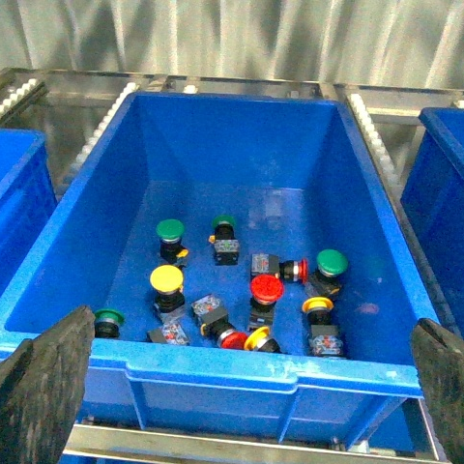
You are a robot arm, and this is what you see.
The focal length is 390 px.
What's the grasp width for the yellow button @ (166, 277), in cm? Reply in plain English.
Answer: A gripper closing on the yellow button @ (166, 277) needs an opening of about 4.0 centimeters.
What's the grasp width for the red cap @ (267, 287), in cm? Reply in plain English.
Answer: A gripper closing on the red cap @ (267, 287) needs an opening of about 4.0 centimeters.
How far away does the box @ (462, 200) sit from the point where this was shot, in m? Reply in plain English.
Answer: The distance from the camera to the box @ (462, 200) is 0.491 meters.
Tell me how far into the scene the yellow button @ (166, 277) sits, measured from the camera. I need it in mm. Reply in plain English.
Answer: Looking through the camera, the yellow button @ (166, 277) is about 474 millimeters away.
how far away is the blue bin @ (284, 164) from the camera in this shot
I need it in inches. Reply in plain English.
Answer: The blue bin @ (284, 164) lies at roughly 27.4 inches from the camera.
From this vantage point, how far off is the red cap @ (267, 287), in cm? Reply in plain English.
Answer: Along the camera's viewing axis, the red cap @ (267, 287) is 47.3 centimeters out.
